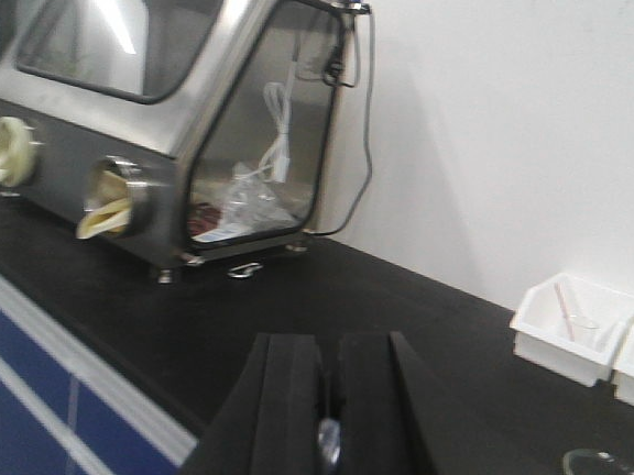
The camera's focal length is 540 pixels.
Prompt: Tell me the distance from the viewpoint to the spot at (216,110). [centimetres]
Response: 90.2 cm

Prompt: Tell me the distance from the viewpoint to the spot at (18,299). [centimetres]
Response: 90.8 cm

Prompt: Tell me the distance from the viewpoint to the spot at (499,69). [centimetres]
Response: 107.8 cm

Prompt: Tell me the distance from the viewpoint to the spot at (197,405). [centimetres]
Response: 64.6 cm

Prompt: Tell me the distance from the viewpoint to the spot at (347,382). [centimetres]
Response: 9.9 cm

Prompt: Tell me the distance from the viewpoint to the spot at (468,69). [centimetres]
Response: 111.7 cm

